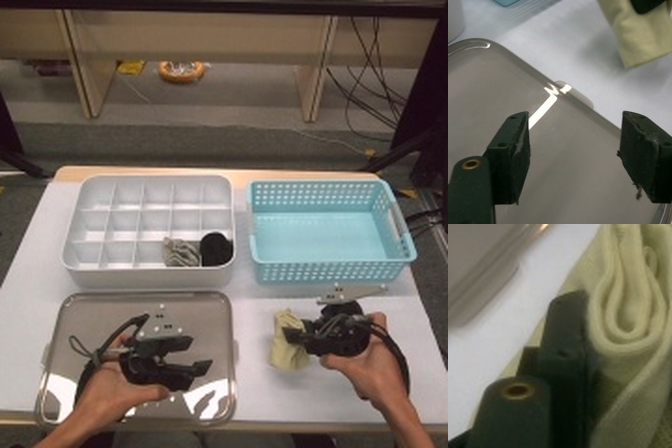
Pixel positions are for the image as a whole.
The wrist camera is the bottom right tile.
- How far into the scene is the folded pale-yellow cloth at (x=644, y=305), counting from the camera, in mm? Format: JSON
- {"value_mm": 87}
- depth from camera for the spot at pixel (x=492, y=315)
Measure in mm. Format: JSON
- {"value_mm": 191}
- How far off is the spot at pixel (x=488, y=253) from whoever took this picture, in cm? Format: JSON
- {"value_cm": 20.5}
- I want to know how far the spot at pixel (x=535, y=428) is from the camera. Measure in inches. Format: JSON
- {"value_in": 2.4}
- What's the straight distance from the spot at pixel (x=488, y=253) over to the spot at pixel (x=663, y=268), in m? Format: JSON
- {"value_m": 0.131}
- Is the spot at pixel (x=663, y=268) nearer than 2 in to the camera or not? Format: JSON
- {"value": false}
